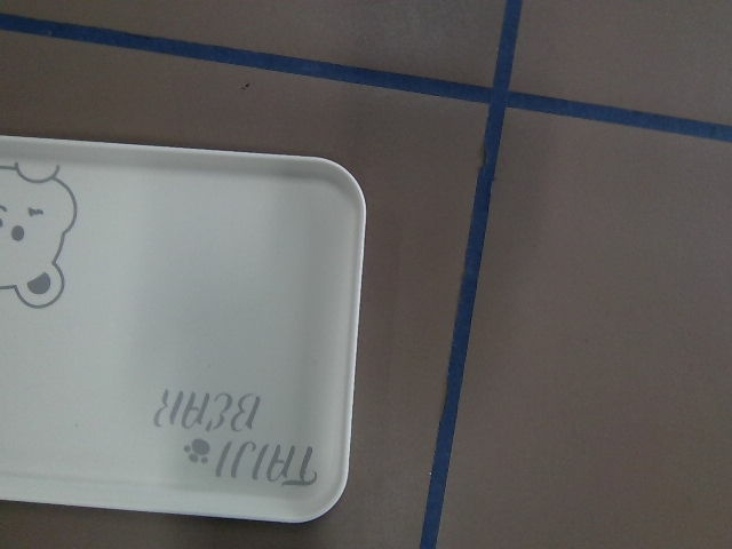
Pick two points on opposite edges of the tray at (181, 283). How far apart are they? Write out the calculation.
Real size ≈ 22.8 cm
Edge pixels: (159, 510), (184, 149)
Size in the image = √((184 − 159)² + (510 − 149)²) = 362 px
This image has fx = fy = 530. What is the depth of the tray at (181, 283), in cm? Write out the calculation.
Depth = focal length × real size / size in the image = 530 × 22.8 / 362 = 33.4 cm
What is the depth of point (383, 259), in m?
0.337
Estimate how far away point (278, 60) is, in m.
0.337
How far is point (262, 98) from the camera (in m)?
0.337
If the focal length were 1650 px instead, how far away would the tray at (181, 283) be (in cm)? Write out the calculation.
Depth = focal length × real size / size in the image = 1650 × 22.8 / 362 = 103.9 cm
